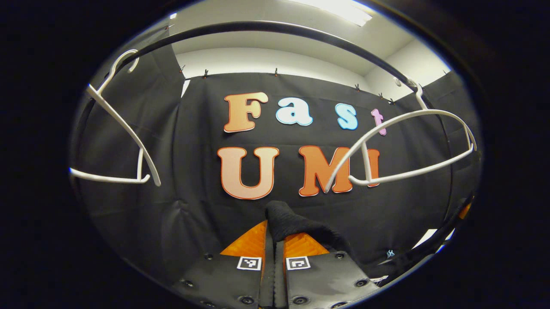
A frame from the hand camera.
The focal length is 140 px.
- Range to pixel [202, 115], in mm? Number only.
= 706
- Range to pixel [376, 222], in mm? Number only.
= 622
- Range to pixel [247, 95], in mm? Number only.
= 778
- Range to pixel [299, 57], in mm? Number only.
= 1356
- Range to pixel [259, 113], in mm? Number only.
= 751
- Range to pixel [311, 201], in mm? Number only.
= 661
